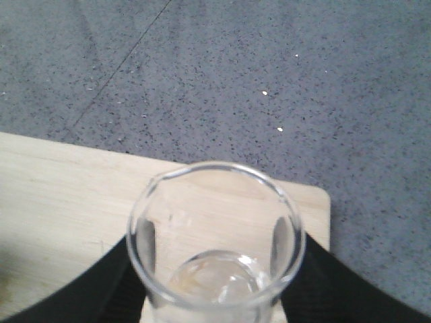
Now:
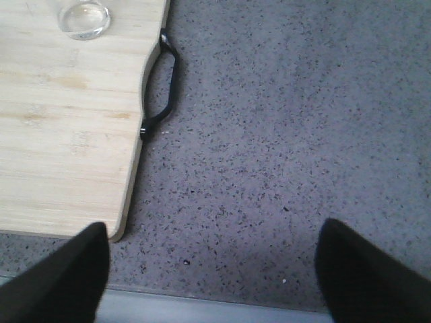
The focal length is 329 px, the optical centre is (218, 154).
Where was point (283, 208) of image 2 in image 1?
out of view
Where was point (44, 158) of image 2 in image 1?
out of view
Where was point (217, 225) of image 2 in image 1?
out of view
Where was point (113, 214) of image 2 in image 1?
out of view
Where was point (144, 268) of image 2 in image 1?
out of view
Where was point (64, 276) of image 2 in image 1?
on the gripper
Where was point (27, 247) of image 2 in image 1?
out of view
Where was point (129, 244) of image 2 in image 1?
out of view
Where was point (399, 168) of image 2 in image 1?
out of view
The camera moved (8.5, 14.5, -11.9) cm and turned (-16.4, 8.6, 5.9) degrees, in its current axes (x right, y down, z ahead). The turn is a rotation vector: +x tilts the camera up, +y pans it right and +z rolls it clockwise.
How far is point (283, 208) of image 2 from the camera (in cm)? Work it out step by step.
Same point in image 1: out of view, so can't triangulate
Depth by eye ≈ 24.8 cm
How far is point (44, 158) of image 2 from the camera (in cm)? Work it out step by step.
Same point in image 1: out of view, so can't triangulate
Depth by eye ≈ 24.0 cm
